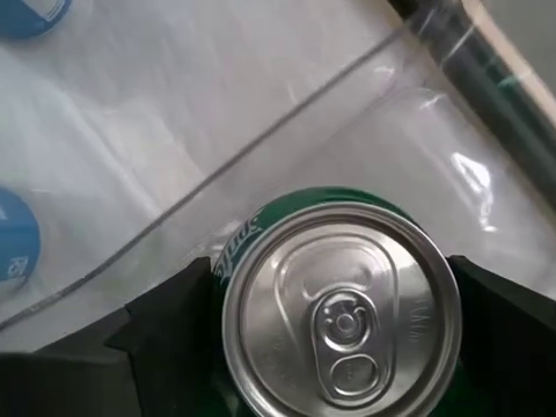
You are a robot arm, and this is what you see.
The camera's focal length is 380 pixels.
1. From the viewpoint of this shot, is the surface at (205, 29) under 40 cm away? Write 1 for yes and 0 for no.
1
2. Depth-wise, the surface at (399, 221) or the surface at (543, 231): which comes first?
The surface at (399, 221)
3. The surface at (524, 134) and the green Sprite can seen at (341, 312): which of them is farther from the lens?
The surface at (524, 134)
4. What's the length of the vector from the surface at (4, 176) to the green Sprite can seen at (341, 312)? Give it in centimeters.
About 21.9 cm
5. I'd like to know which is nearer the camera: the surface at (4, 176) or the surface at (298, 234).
The surface at (298, 234)
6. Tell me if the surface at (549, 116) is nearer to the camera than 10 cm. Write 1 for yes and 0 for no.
0
